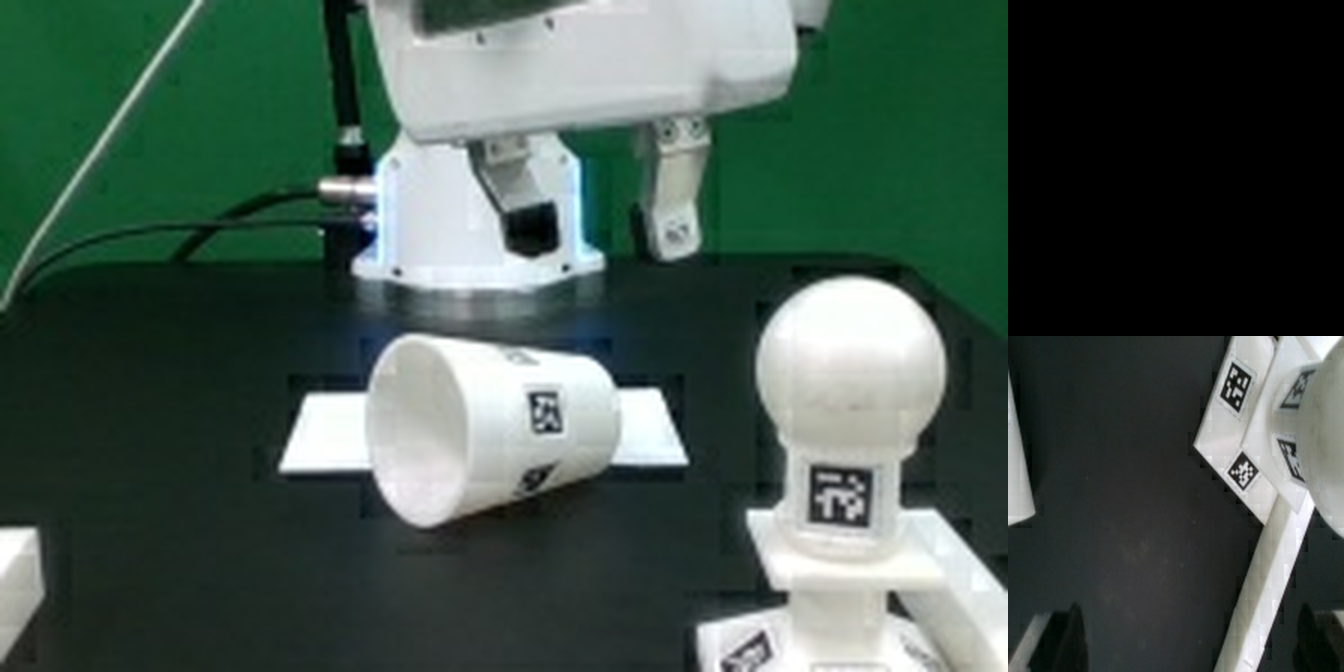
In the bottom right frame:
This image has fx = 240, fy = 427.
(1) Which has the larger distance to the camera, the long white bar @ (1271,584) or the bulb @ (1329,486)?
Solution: the long white bar
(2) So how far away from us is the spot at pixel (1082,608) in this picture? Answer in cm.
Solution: ~23.2 centimeters
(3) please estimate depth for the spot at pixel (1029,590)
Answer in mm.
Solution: ~222 millimeters
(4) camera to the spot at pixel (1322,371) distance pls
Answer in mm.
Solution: ~118 millimeters
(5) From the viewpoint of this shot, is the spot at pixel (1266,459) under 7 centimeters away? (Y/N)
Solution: N
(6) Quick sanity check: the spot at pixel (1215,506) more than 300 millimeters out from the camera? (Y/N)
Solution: N
